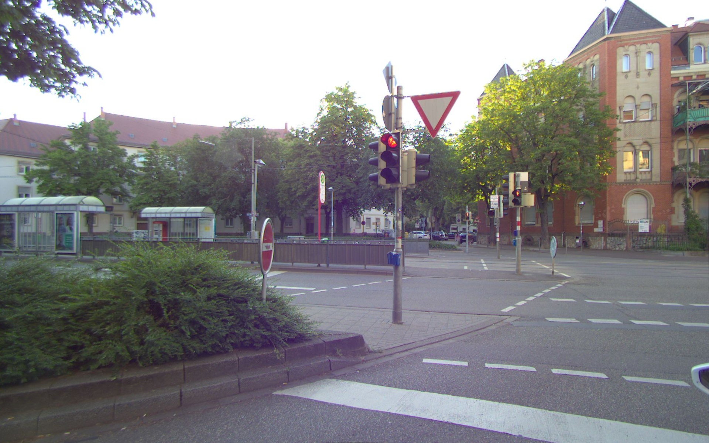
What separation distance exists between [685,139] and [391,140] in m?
34.2

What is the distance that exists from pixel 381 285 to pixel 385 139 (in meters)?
4.90

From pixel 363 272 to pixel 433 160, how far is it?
18.9 metres

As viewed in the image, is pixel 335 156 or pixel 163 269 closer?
pixel 163 269

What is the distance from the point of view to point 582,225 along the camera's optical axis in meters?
31.9

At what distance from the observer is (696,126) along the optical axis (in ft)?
92.8

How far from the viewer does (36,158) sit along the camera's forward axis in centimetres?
4285

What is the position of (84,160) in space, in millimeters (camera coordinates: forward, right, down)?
(45860, -34384, -7686)

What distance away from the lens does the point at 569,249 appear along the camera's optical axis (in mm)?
28106

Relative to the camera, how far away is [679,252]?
23656mm

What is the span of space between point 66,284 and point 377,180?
176 inches

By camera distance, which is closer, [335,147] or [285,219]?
[335,147]

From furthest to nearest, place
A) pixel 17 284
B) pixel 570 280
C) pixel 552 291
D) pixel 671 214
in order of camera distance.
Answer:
pixel 671 214
pixel 570 280
pixel 552 291
pixel 17 284

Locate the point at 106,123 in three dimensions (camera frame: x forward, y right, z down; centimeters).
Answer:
(4736, -3271, -1260)

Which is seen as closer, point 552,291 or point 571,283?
point 552,291

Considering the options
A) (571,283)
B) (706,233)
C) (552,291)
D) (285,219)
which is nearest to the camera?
(552,291)

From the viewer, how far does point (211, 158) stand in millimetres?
40534

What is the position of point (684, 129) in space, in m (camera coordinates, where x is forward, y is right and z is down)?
(28.55, 25.72, -7.19)

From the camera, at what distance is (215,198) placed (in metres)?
38.4

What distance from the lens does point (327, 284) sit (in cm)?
988

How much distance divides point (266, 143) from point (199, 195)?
964 centimetres

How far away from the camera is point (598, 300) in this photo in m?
7.82

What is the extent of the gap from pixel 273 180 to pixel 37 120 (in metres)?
35.5
